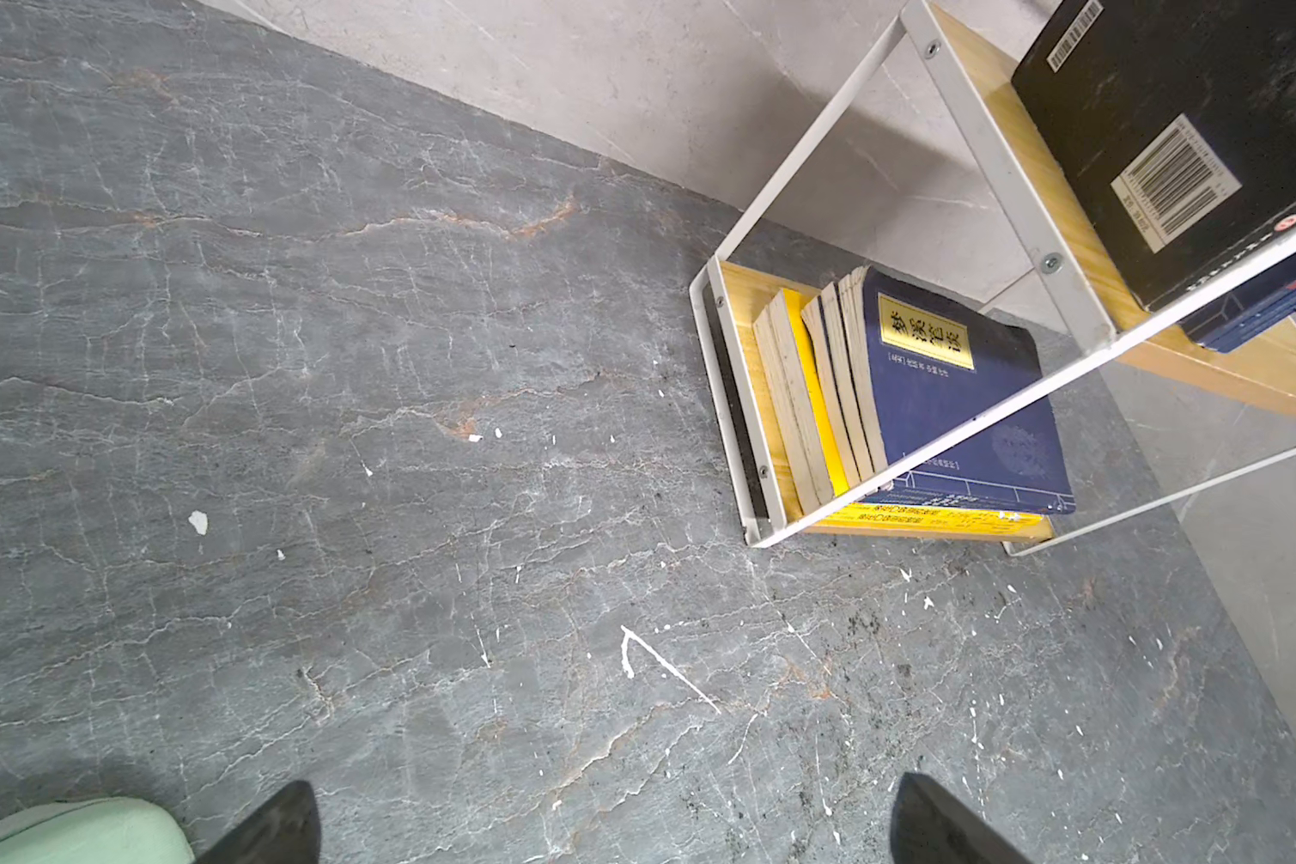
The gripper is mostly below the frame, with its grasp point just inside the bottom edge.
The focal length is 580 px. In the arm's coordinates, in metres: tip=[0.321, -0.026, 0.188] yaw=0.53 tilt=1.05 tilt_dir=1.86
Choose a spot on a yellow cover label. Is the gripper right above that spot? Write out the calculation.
Yellow cover label: at (915, 331)
Going straight down, the gripper lands at: (434, 845)
Error right in the picture ≈ 0.243 m
Error up in the picture ≈ 0.260 m
Picture right, in the arm's axes = (cos(yaw), sin(yaw)) = (cos(0.53), sin(0.53)) = (0.863, 0.506)
Picture up, in the arm's axes = (-sin(yaw), cos(yaw)) = (-0.506, 0.863)
Move = error right × picture right + error up × picture up = 0.243 × (0.863, 0.506) + 0.260 × (-0.506, 0.863) = (0.078, 0.347) m
Target = tip + move = (0.321, -0.026) + (0.078, 0.347) = (0.399, 0.321) m
Length of the move = √(0.078² + 0.347²) = 0.356 m
Lined up (within 0.02 m)? 0.356 ≥ 0.02, so no
